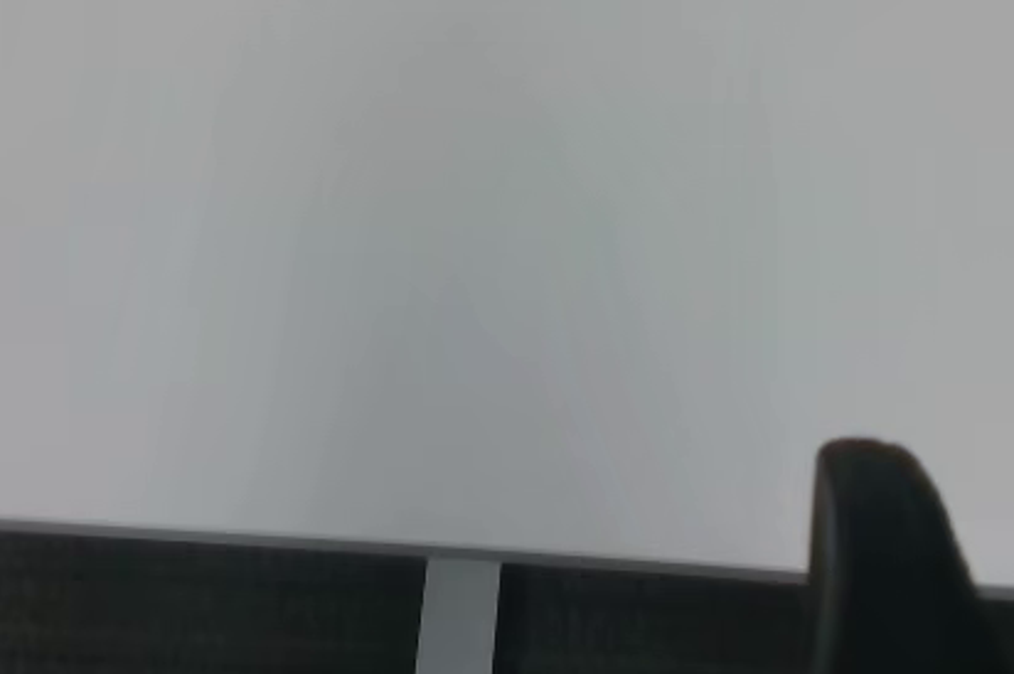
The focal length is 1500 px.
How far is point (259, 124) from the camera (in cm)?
54.5
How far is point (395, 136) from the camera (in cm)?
54.1
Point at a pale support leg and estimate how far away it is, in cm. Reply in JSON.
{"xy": [461, 586], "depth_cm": 134.7}
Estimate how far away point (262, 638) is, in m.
1.35
